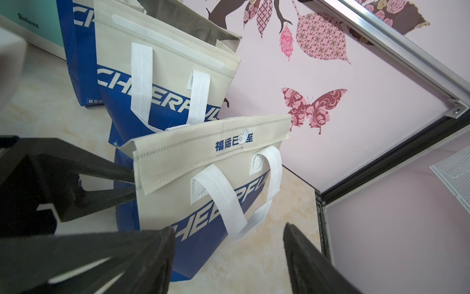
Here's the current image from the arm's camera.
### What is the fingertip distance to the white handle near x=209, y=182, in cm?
roughly 6 centimetres

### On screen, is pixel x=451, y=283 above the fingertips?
Nope.

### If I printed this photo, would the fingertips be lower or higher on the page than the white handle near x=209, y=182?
In the photo, the fingertips appear lower than the white handle near x=209, y=182.

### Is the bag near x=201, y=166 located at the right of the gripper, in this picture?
Nope

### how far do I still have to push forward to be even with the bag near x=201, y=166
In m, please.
Around 0.06 metres to go.

